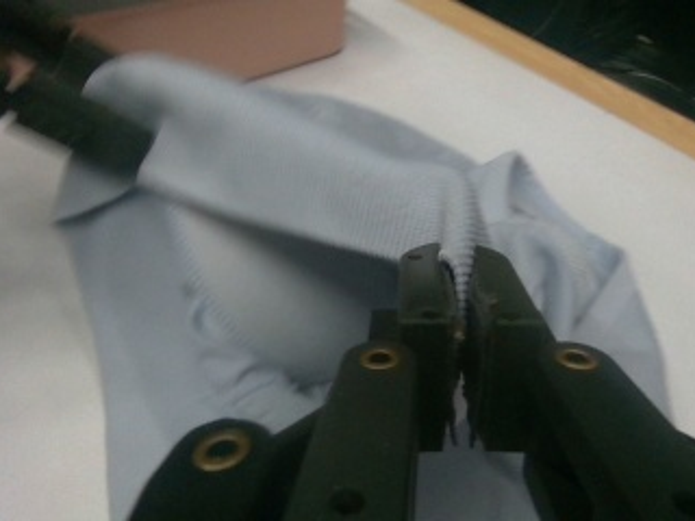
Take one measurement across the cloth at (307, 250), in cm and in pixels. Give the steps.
Physical size ≈ 25.6 cm
Endpoints: (85, 295), (551, 202)
Apparent size = sqrt((551 - 85)^2 + (295 - 202)^2) = 475 px
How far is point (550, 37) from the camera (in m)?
1.470
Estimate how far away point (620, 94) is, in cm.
46.2
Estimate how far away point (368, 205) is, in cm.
14.4
